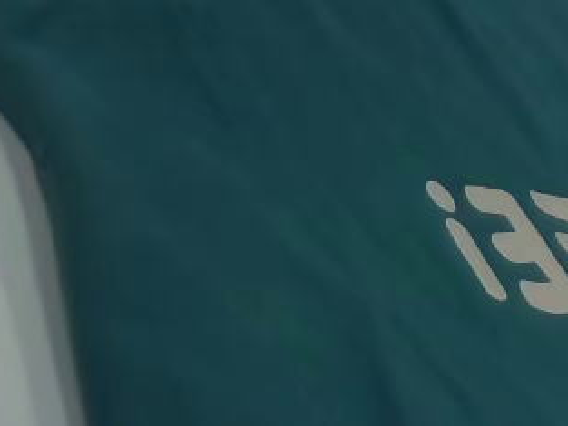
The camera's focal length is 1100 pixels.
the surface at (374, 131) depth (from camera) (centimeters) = 38
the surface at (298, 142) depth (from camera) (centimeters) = 34
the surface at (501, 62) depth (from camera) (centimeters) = 49
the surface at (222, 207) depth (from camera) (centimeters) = 30
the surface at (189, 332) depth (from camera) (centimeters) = 25
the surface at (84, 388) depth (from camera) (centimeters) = 23
